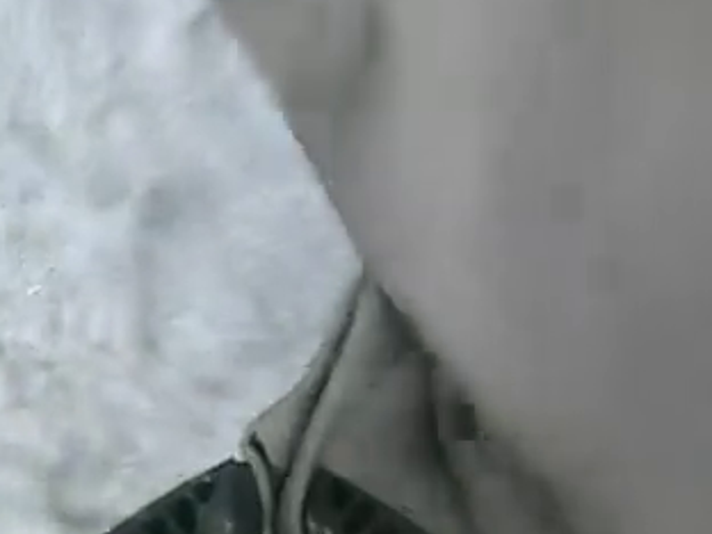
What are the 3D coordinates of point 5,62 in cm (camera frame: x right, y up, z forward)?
(-5.6, 3.3, 16.7)

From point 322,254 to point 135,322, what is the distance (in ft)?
0.12

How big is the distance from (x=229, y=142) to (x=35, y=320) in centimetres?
4.7

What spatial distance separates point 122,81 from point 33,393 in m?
0.06

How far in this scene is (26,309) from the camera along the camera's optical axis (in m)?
0.18

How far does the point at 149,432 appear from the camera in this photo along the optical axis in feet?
0.62

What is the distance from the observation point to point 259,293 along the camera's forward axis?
7.21 inches

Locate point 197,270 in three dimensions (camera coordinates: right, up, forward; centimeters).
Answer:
(-2.8, -0.1, 18.1)

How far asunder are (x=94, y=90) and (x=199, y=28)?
0.79 inches

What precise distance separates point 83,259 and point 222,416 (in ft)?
0.13

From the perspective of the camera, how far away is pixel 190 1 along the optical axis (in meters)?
0.17

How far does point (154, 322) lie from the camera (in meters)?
0.18

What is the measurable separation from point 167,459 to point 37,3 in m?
0.08

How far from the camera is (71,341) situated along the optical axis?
18.3 centimetres

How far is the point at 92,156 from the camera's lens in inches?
6.82

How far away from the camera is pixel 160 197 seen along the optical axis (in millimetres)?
176

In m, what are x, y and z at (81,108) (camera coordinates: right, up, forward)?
(-0.045, 0.026, 0.171)

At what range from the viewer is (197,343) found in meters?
0.18
